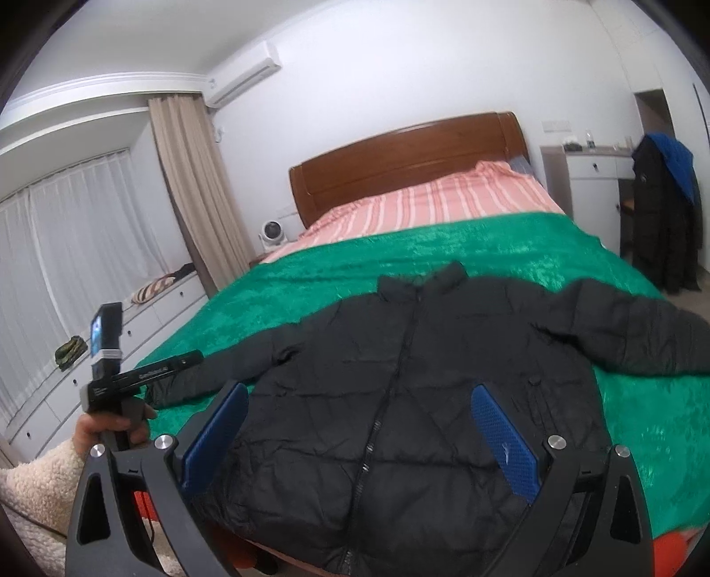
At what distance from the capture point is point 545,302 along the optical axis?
39.2cm

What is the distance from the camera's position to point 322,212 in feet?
7.200

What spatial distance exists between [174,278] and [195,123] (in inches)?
62.74

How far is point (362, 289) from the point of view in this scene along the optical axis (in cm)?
75.6

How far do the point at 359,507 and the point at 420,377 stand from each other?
181 mm

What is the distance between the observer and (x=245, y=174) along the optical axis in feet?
7.691

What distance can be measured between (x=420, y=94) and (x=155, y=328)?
9.091 feet

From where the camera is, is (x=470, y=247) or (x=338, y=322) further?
(x=470, y=247)

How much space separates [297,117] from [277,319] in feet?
6.862

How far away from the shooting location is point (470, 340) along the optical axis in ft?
1.228

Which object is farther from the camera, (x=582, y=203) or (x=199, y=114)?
(x=199, y=114)

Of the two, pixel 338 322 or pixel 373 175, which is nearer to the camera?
pixel 338 322

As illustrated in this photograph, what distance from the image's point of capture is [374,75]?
1611 millimetres

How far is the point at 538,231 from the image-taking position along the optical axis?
30.21 inches

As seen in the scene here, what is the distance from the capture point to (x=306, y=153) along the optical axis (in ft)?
6.841

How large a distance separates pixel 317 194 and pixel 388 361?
6.709ft

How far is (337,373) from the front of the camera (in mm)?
411

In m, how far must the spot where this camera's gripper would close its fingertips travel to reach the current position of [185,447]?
0.086

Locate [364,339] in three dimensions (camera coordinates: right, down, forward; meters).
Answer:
(0.007, 0.063, 0.480)

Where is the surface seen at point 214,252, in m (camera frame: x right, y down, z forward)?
(-1.350, -0.477, 2.253)

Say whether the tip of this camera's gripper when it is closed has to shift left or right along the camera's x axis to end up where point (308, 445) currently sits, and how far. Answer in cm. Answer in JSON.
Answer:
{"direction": "left", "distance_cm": 6.2}

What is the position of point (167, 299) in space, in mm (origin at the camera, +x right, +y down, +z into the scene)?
(-1636, -38, 1909)

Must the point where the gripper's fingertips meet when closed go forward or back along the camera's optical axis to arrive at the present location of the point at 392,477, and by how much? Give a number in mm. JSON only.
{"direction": "forward", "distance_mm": 91}

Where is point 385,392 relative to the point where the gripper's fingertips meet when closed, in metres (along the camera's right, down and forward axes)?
(0.032, 0.076, 0.206)

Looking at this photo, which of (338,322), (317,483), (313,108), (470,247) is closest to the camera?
(317,483)

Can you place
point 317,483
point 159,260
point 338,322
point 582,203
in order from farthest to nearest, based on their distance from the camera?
point 159,260 > point 582,203 > point 338,322 > point 317,483

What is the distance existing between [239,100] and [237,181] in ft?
2.951
